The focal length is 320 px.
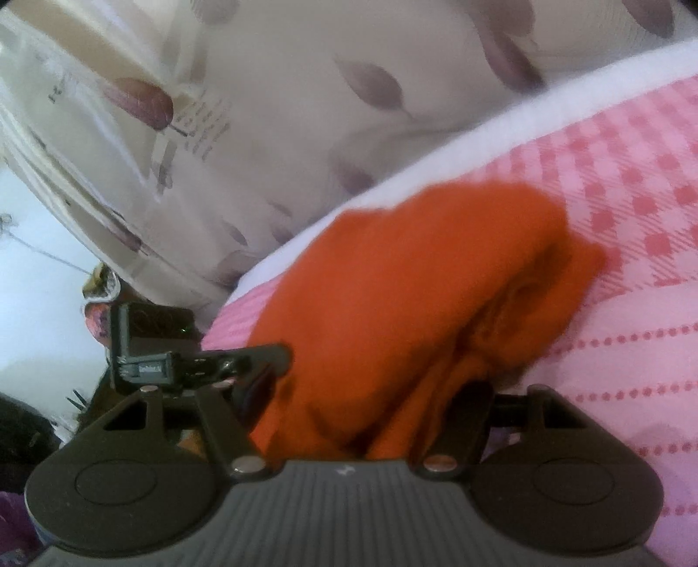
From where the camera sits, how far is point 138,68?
1.091 ft

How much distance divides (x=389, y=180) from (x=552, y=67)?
0.250 metres

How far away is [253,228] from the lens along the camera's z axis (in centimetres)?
66.5

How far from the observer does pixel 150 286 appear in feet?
3.619

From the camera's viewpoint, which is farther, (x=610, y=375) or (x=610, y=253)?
(x=610, y=253)

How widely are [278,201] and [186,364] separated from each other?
1.310 feet

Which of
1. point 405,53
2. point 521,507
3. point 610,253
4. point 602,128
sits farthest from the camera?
point 405,53

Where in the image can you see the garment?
(414, 269)

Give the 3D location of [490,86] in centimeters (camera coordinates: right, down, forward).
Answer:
(14.5, -20.1, 25.2)

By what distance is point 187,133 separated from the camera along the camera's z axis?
39.4 cm

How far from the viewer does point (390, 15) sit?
22.9 centimetres

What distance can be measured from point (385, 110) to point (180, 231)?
617 millimetres

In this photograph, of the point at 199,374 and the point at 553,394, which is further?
the point at 199,374

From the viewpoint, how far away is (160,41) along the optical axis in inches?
12.07

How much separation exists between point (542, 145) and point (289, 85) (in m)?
0.306

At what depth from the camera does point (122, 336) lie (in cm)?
21.0

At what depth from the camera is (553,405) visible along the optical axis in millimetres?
74

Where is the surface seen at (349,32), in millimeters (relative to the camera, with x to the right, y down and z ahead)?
(5, -266, 260)
